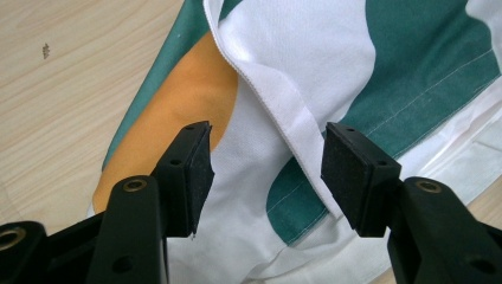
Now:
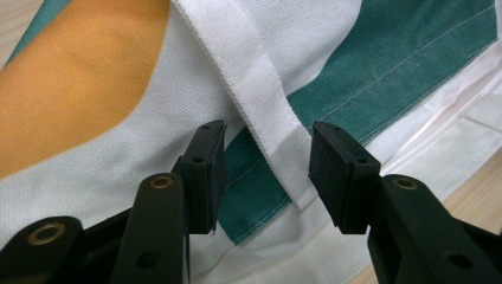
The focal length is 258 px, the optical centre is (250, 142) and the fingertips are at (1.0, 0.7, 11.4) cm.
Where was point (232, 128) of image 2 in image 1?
[284, 159]
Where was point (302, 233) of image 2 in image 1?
[338, 237]
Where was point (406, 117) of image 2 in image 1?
[421, 144]
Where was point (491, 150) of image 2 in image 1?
[500, 170]
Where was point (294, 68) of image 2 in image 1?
[326, 113]
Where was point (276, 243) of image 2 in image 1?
[318, 244]
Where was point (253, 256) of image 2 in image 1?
[302, 254]
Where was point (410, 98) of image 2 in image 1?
[423, 129]
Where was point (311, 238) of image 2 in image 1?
[347, 241]
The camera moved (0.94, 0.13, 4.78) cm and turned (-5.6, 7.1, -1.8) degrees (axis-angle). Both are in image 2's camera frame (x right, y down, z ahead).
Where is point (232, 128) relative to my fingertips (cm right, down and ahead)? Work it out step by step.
In image 1: (284, 159)
Lens distortion: small
Corrected for the turn = (284, 159) rotated by (5.6, -7.1, 1.8) degrees = (252, 134)
Parallax in x = 252 - 232 = 20 px
Pixels from centre = 252 - 250 = 2 px
Depth = (focal length * move right - pixels from centre * move ahead) / parallax = (258 * 0.94 - 2 * 4.78) / 20 = (242.52 - 9.56) / 20 = 232.96 / 20 = 11.6 cm
Right of the camera = (x - centre x) * depth / focal length = (232 - 250) * 11.6 / 258 = -0.8 cm
Down from the camera = (y - centre y) * depth / focal length = (128 - 142) * 11.6 / 258 = -0.6 cm
Offset = (right, down, depth) - fingertips = (-0.8, -0.6, 11.6) - (1.0, 0.7, 11.4) = (-1.8, -1.3, 0.2) cm
Between the fingers? maybe
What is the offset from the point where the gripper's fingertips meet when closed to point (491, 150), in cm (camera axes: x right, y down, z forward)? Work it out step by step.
In image 1: (500, 170)
Lens distortion: small
Corrected for the turn = (500, 170) rotated by (5.6, -7.1, 1.8) degrees = (443, 150)
Parallax in x = 443 - 491 = -48 px
Pixels from centre = 443 - 250 = 193 px
Depth = (focal length * move right - pixels from centre * move ahead) / parallax = (258 * 0.94 - 193 * 4.78) / (-48) = (242.52 - 922.54) / (-48) = -680.02 / (-48) = 14.2 cm
Right of the camera = (x - centre x) * depth / focal length = (491 - 250) * 14.2 / 258 = 13.3 cm
Down from the camera = (y - centre y) * depth / focal length = (150 - 142) * 14.2 / 258 = 0.4 cm
Offset = (right, down, depth) - fingertips = (13.3, 0.4, 14.2) - (1.0, 0.7, 11.4) = (12.3, -0.3, 2.8) cm
Between the fingers? no
